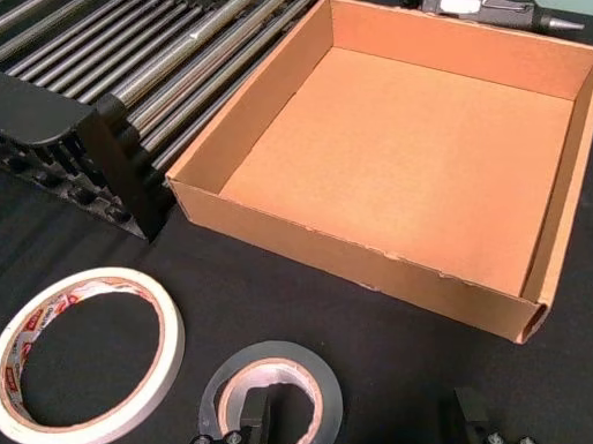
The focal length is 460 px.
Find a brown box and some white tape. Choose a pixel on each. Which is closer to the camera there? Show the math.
Brown box: pixel (354, 276), depth: about 23.9 cm
White tape: pixel (90, 429), depth: about 19.7 cm
Compare the depths: 19.7 < 23.9
Closer to the camera: white tape
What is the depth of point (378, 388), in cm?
21.2
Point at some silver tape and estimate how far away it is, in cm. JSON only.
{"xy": [310, 381], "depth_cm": 19.8}
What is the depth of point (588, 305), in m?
0.230
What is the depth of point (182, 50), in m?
0.242
